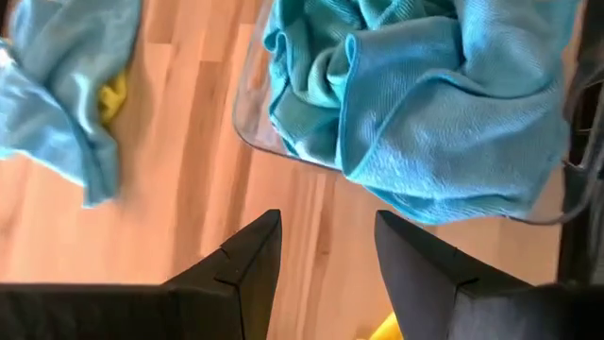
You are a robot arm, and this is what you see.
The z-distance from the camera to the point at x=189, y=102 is 37.1 cm.
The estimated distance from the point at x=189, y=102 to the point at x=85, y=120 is 12.1 cm.
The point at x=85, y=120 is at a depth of 35.7 cm.
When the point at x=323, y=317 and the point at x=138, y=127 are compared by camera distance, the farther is the point at x=138, y=127.
